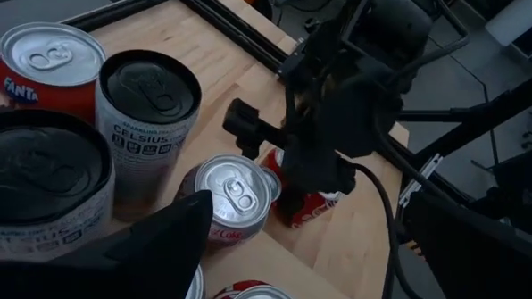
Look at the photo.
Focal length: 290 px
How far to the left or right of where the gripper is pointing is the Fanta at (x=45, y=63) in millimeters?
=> Left 158 mm
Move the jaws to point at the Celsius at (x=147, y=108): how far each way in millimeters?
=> Left 87 mm, then up 26 mm
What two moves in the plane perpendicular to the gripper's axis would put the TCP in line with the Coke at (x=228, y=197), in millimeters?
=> Left 49 mm, then down 35 mm
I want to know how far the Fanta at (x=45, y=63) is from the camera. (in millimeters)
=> 174 mm
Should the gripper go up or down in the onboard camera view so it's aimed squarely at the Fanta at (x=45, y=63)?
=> Up
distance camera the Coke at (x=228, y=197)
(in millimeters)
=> 189 mm
